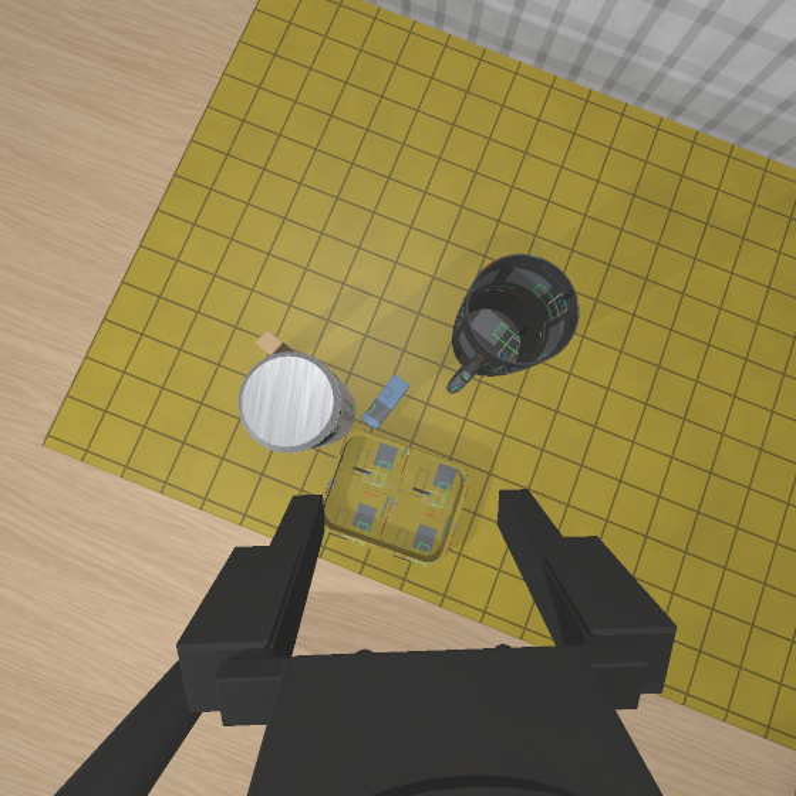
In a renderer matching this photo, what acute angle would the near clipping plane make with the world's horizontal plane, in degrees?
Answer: Approximately 5 deg
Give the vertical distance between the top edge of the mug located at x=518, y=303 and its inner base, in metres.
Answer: Approximately 0.099 metres
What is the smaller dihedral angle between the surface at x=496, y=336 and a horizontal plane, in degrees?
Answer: Approximately 0 deg
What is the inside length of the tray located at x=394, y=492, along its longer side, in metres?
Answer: Approximately 0.113 metres
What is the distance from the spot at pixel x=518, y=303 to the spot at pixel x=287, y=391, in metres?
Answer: Approximately 0.223 metres
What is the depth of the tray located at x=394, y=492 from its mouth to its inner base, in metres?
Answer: Approximately 0.017 metres
